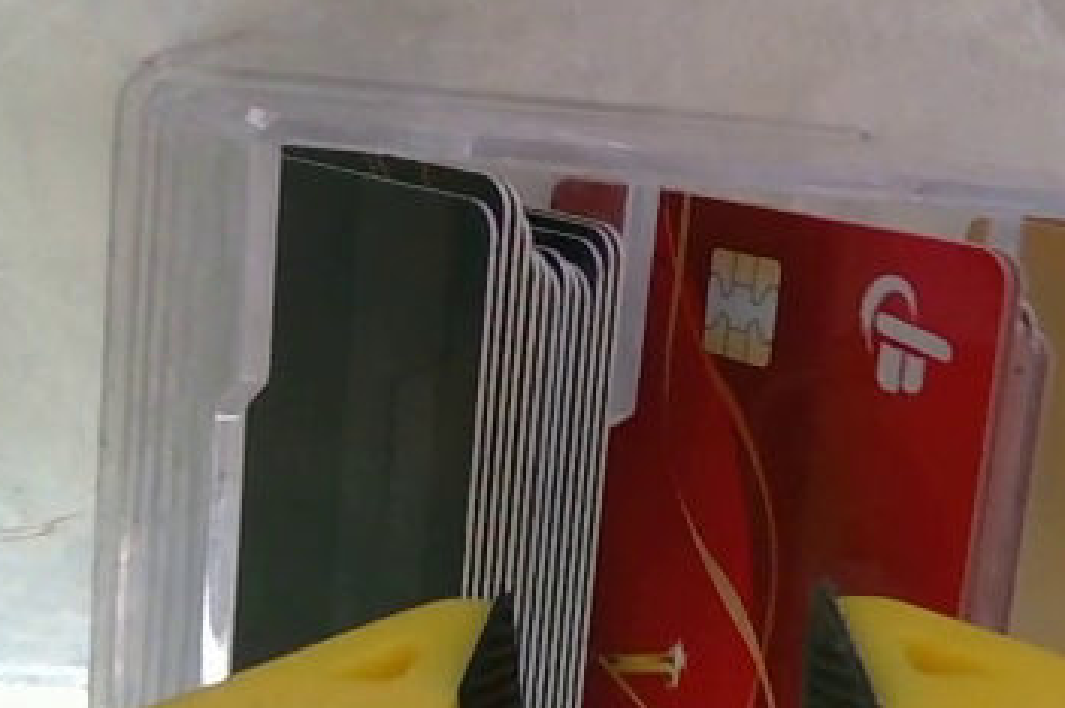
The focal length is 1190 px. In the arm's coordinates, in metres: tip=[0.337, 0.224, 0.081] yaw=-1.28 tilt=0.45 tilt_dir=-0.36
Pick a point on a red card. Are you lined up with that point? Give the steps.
Red card: at (800, 443)
Spot straight below the gripper: (605, 572)
Offset right in the image ≈ 0.016 m
Offset up in the image ≈ 0.013 m
Image right, in the arm's axes = (cos(yaw), sin(yaw)) = (cos(-1.28), sin(-1.28)) = (0.287, -0.958)
Image up, in the arm's axes = (-sin(yaw), cos(yaw)) = (0.958, 0.287)
Move = offset right × image right + offset up × image up = 0.016 × (0.287, -0.958) + 0.013 × (0.958, 0.287) = (0.017, -0.012) m
Goal = tip + move = (0.337, 0.224) + (0.017, -0.012) = (0.354, 0.212) m
Length of the move = √(0.017² + (-0.012)²) = 0.021 m
Lined up (within 0.02 m)? 0.021 ≥ 0.02, so no
